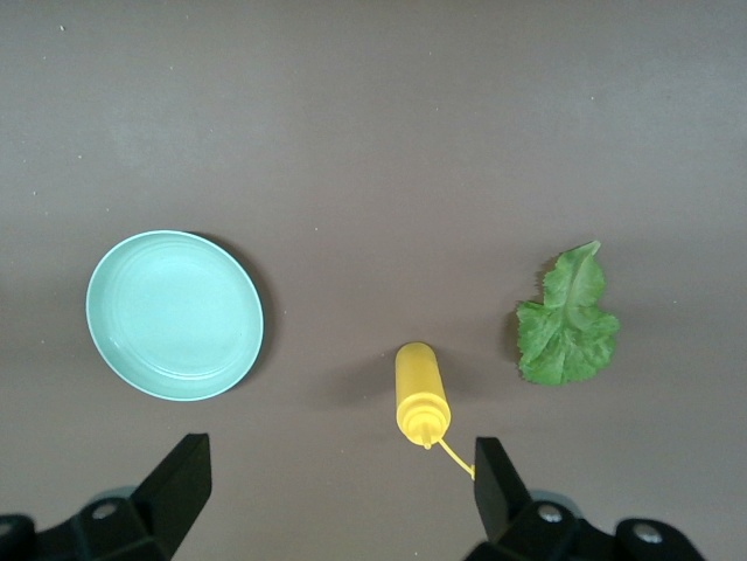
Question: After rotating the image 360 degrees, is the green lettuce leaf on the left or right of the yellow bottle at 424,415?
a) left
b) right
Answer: b

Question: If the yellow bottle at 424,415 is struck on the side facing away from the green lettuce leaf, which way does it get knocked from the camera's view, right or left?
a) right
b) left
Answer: a

